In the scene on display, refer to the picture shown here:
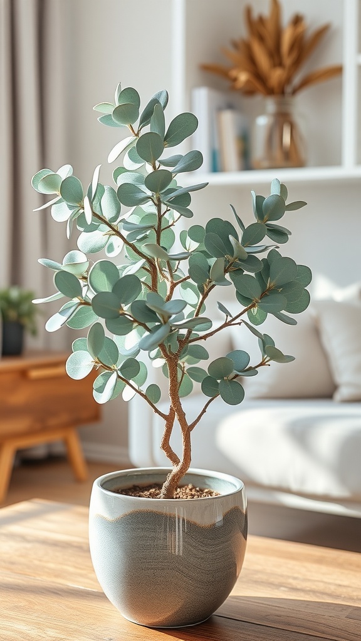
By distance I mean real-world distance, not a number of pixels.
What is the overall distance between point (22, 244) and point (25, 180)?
28cm

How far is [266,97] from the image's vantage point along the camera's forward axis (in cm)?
288

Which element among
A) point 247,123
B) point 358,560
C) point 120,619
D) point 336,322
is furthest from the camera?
point 247,123

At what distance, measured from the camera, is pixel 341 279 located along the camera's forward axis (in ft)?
10.00

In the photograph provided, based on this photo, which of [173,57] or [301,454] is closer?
[301,454]

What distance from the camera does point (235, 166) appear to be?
2.93m

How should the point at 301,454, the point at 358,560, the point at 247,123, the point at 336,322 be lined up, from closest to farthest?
the point at 358,560, the point at 301,454, the point at 336,322, the point at 247,123

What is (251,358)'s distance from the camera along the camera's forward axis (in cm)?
239

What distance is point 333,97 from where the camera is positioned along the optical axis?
120 inches

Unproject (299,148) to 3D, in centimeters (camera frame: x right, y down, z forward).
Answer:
(46, -66, 288)

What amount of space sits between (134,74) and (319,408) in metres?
1.94

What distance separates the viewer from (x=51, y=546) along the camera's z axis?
108 centimetres

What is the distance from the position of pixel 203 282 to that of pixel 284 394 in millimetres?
1665

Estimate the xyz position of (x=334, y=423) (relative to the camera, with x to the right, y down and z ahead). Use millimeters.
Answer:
(410, 274, 1989)

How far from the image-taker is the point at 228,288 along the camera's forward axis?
3.06 meters

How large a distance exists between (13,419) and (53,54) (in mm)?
1699

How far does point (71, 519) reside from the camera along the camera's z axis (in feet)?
4.01

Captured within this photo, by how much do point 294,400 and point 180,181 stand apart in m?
1.05

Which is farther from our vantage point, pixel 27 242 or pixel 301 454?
pixel 27 242

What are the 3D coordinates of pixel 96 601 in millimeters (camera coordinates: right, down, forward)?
(-99, 332, 887)

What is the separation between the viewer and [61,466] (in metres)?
3.42

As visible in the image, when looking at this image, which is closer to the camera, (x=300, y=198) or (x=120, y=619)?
(x=120, y=619)

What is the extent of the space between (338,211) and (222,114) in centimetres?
61
